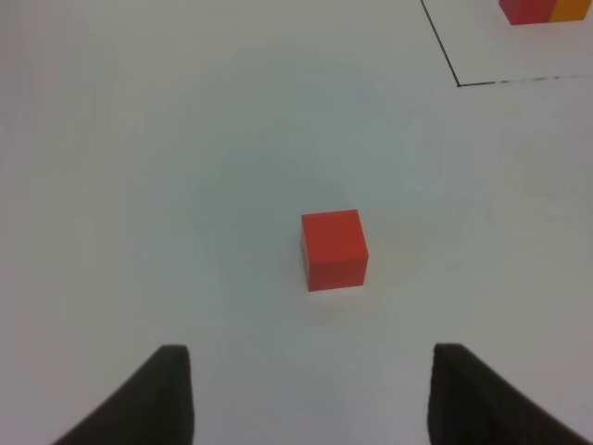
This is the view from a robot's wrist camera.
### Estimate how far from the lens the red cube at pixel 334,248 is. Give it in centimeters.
35.3 centimeters.

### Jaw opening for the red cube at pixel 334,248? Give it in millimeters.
40 millimeters.

